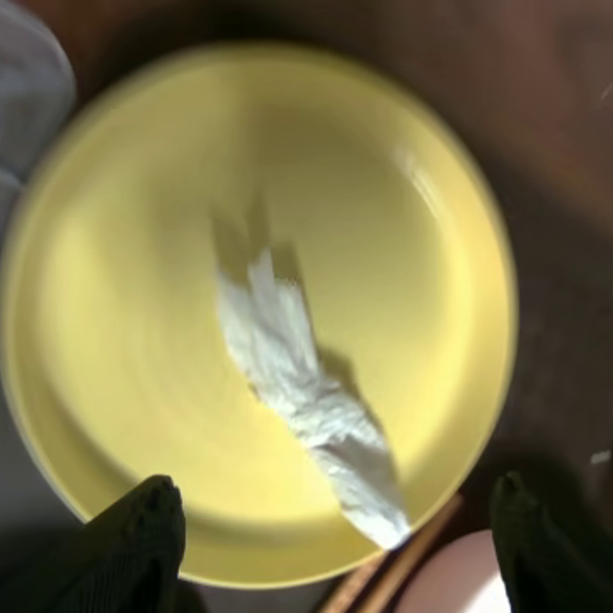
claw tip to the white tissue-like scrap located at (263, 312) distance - 11.4 cm.
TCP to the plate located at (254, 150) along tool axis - 13.6 cm.
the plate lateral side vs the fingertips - Left.
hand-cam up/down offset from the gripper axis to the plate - 3.5 cm up.
